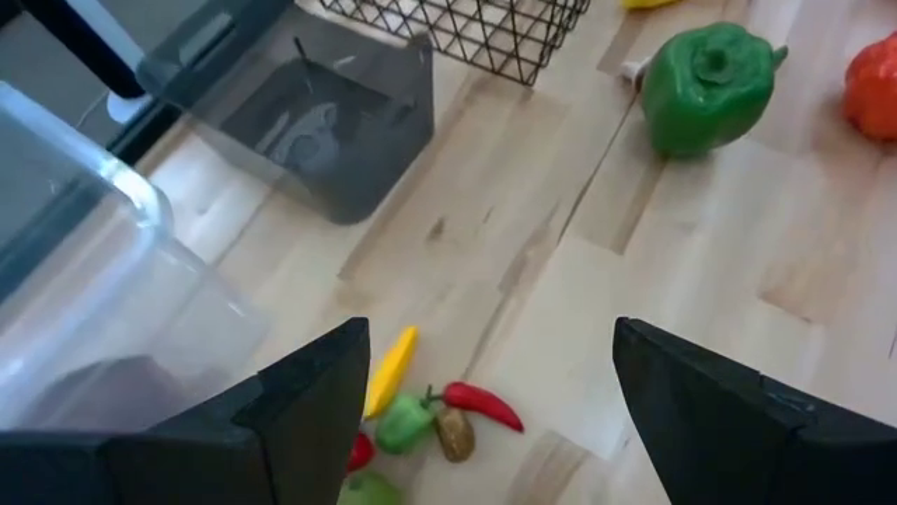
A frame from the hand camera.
Q1. TCP to the red-orange tomato near 871,79, side/vertical/depth components? A rough figure will do. Answer in a sentence.
A1. The red-orange tomato near 871,79 is 28 cm to the right, 6 cm up and 24 cm forward.

Q2. Are my finger tips less than 30 cm off from the red chili near 466,397?
A2. Yes.

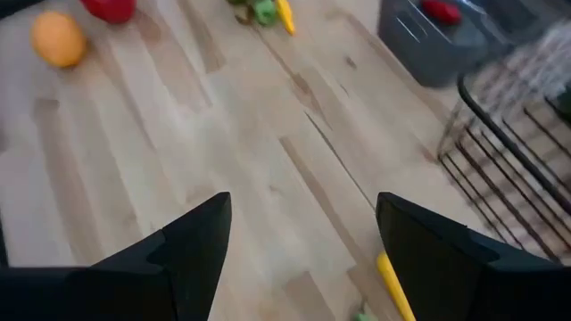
Q3. TCP to the orange, side/vertical/depth components? A rough figure will do. Answer in a sentence.
A3. The orange is 30 cm to the left, 7 cm up and 30 cm forward.

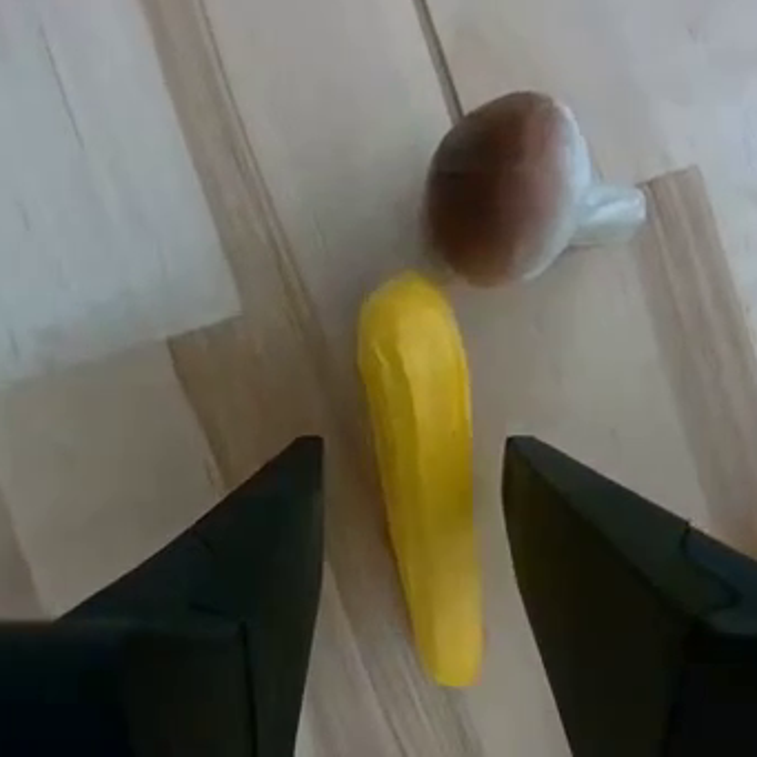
Q4. TCP to the yellow fruit near 407,336, side/vertical/depth components? A rough figure will do. Answer in a sentence.
A4. The yellow fruit near 407,336 is 0 cm to the left, 2 cm up and 1 cm forward.

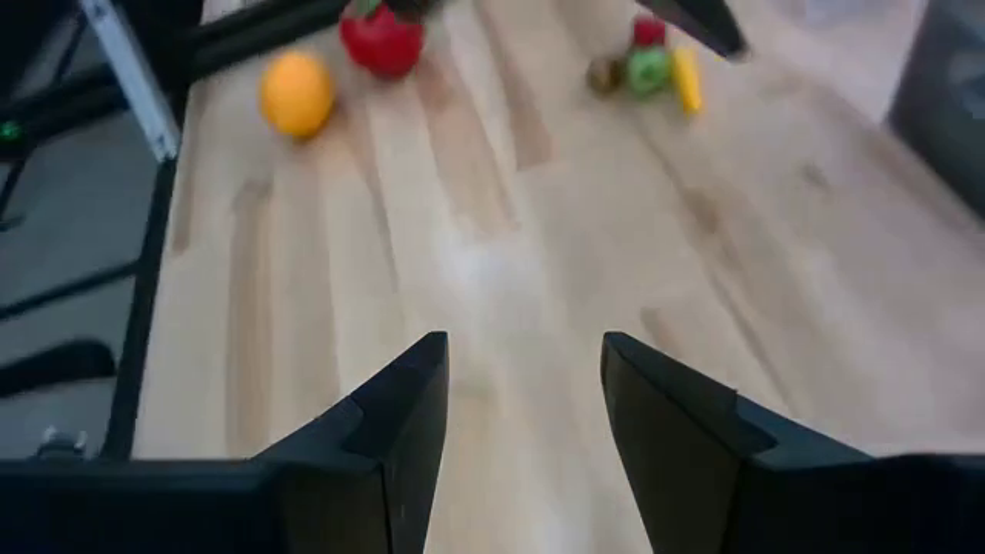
Q5. TCP to the yellow fruit near 296,83, side/vertical/depth components? A rough figure will do. Answer in a sentence.
A5. The yellow fruit near 296,83 is 16 cm to the left, 6 cm up and 32 cm forward.

